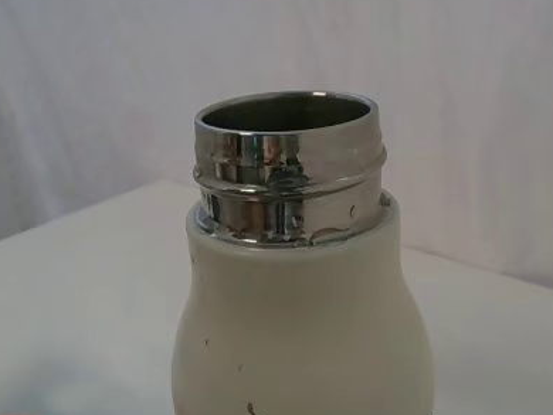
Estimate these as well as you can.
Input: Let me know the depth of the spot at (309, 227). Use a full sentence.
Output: The camera is separated from the spot at (309, 227) by 110 mm.
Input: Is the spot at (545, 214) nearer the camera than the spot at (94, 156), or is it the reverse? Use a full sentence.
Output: Of the spot at (545, 214) and the spot at (94, 156), the lower depth value goes to the spot at (545, 214).
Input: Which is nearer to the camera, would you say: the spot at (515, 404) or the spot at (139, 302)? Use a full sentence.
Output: Comparing the spot at (515, 404) and the spot at (139, 302), the smaller distance from the camera belongs to the spot at (515, 404).
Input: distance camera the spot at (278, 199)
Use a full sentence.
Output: From the lens, the spot at (278, 199) is about 108 mm away.
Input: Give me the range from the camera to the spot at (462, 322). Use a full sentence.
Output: In this image, the depth of the spot at (462, 322) is roughly 438 mm.
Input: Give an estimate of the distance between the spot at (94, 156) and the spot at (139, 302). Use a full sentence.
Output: The estimated distance from the spot at (139, 302) to the spot at (94, 156) is 420 mm.
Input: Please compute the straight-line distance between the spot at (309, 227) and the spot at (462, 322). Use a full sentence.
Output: A string stretched from the spot at (309, 227) to the spot at (462, 322) would measure 369 mm.
